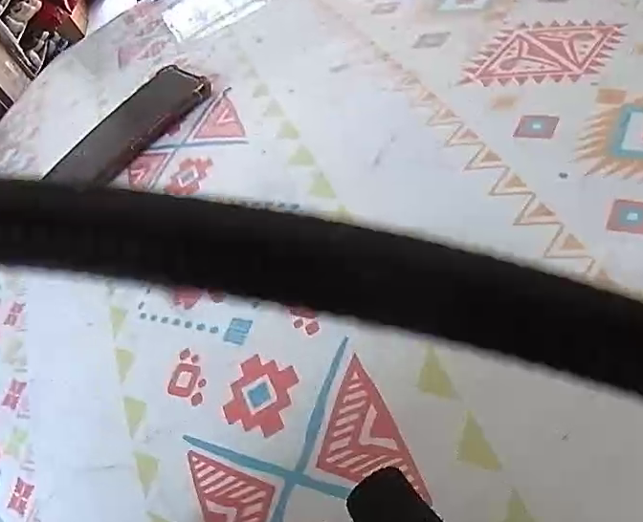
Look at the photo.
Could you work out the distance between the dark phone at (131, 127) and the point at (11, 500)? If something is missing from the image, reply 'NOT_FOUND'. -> 253 millimetres
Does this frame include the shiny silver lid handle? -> no
